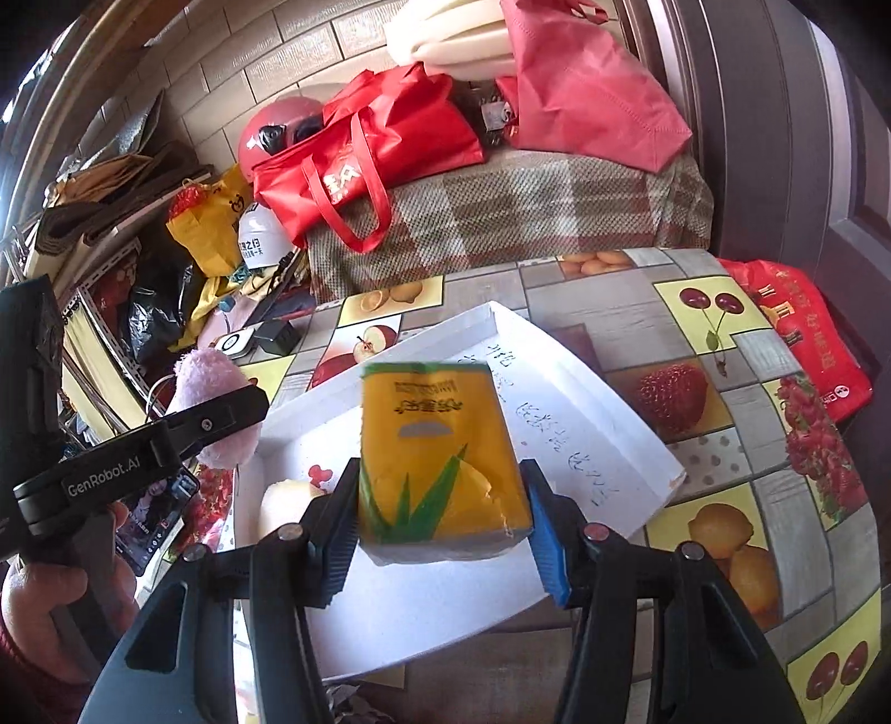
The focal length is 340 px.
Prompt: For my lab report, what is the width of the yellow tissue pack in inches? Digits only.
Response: 1.9

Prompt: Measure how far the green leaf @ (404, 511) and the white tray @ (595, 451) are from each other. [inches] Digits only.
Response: 7.6

